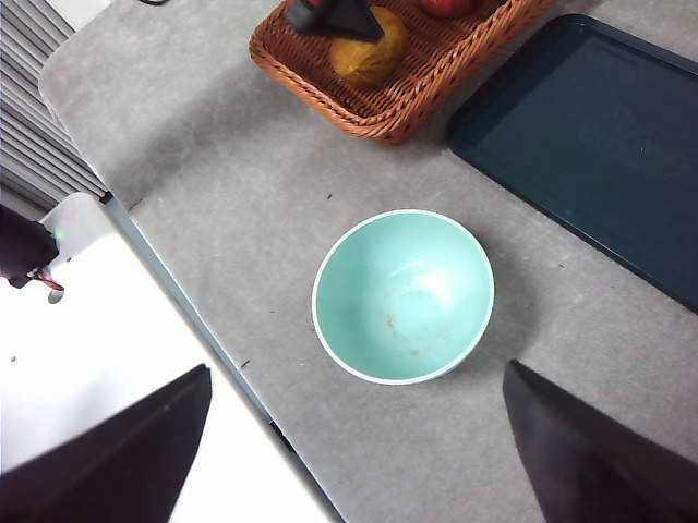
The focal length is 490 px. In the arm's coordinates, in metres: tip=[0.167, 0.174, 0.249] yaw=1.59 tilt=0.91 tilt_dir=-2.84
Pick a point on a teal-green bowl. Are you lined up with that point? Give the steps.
Teal-green bowl: at (404, 291)
Spot straight below the gripper: (474, 468)
Error right in the picture ≈ -0.038 m
Error up in the picture ≈ 0.123 m
Picture right, in the arm's axes = (cos(yaw), sin(yaw)) = (cos(1.59), sin(1.59)) = (-0.019, 1.000)
Picture up, in the arm's axes = (-sin(yaw), cos(yaw)) = (-1.000, -0.019)
Move = error right * picture right + error up * picture up = -0.038 * (-0.019, 1.000) + 0.123 * (-1.000, -0.019) = (-0.122, -0.040) m
Target = tip + move = (0.167, 0.174) + (-0.122, -0.040) = (0.045, 0.134) m
Distance to move = sqrt((-0.122)^2 + (-0.040)^2) = 0.128 m
Lined up (within 0.02 m)? 0.128 >= 0.02, so no
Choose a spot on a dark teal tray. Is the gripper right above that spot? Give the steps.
Dark teal tray: at (582, 125)
Spot straight below the gripper: (474, 468)
Error right in the picture ≈ 0.109 m
Error up in the picture ≈ 0.242 m
Picture right, in the arm's axes = (cos(yaw), sin(yaw)) = (cos(1.59), sin(1.59)) = (-0.019, 1.000)
Picture up, in the arm's axes = (-sin(yaw), cos(yaw)) = (-1.000, -0.019)
Move = error right * picture right + error up * picture up = 0.109 * (-0.019, 1.000) + 0.242 * (-1.000, -0.019) = (-0.244, 0.104) m
Target = tip + move = (0.167, 0.174) + (-0.244, 0.104) = (-0.077, 0.278) m
Distance to move = sqrt((-0.244)^2 + 0.104^2) = 0.265 m
Lined up (within 0.02 m)? 0.265 >= 0.02, so no
